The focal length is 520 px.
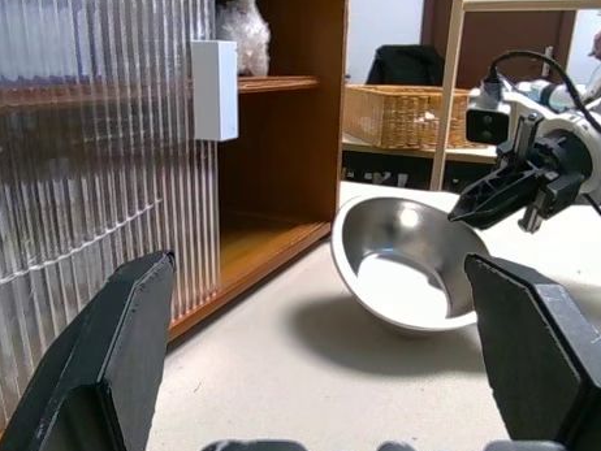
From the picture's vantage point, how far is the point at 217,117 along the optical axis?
0.989 feet

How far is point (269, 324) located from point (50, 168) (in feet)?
0.62

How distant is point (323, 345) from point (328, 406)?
6.2 centimetres

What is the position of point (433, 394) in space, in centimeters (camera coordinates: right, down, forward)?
(7.4, 9.5, 28.5)

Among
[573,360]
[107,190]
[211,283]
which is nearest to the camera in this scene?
[573,360]

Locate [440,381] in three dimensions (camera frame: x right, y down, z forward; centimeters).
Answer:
(8.1, 9.1, 29.5)

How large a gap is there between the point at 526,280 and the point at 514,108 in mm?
379

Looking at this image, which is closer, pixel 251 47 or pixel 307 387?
pixel 307 387

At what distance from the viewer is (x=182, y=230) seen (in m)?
0.31

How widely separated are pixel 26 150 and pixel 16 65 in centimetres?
3.4

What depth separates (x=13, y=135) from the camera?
0.682 ft

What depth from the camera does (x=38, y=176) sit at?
22.0cm

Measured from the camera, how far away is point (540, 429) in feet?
0.26

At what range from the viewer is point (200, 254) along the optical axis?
33.5cm

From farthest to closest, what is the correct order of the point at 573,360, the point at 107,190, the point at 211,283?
the point at 211,283
the point at 107,190
the point at 573,360

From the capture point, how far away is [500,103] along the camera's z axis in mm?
437

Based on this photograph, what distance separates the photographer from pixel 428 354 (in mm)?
323

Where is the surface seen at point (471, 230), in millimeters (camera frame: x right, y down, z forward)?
(126, 4, 381)

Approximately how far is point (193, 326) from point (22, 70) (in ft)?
0.66

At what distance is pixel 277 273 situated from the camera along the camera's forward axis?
0.45 meters

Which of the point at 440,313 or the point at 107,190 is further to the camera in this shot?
the point at 440,313

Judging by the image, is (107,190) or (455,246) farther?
(455,246)

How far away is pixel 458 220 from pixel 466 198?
0.73 inches
